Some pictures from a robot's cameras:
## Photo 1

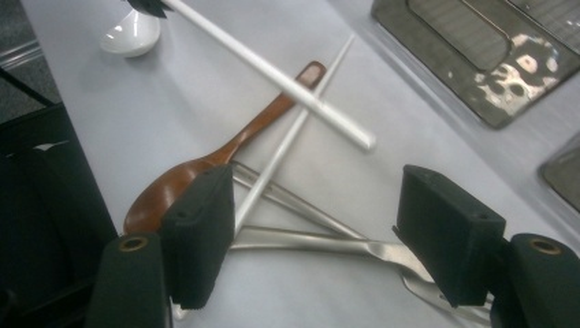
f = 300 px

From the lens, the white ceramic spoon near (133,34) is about 0.241 metres away.
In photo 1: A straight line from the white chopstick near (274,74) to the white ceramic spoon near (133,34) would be 0.120 metres long.
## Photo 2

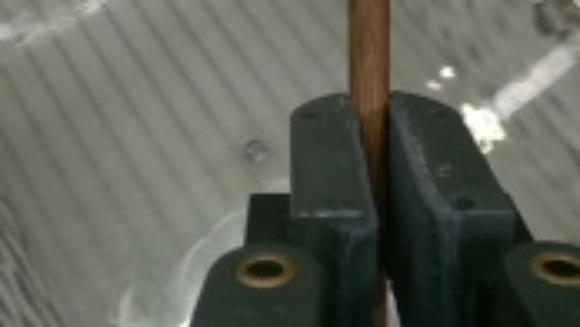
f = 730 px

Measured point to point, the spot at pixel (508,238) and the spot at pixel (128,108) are 0.185 metres apart.
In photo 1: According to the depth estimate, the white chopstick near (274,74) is 0.237 metres from the camera.
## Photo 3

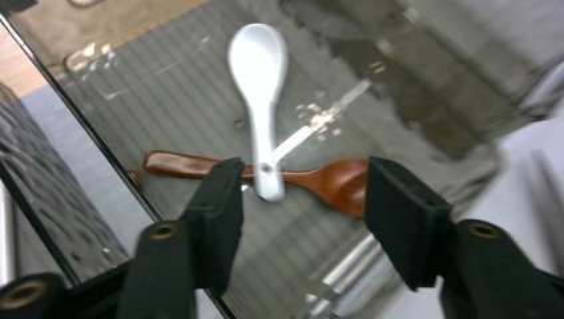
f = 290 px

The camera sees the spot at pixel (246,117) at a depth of 0.222 metres.
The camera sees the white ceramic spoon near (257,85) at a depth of 0.219 metres.
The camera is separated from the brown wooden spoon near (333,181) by 0.196 metres.
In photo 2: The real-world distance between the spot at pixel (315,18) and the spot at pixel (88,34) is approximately 0.079 metres.
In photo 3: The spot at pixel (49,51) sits 0.202 metres from the camera.
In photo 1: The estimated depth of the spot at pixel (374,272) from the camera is 0.183 metres.
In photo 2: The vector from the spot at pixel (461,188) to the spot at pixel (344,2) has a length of 0.186 metres.
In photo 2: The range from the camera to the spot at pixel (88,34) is 0.252 metres.
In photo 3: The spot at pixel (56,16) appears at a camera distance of 0.193 metres.
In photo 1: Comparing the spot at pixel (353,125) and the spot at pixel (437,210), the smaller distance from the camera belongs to the spot at pixel (437,210).
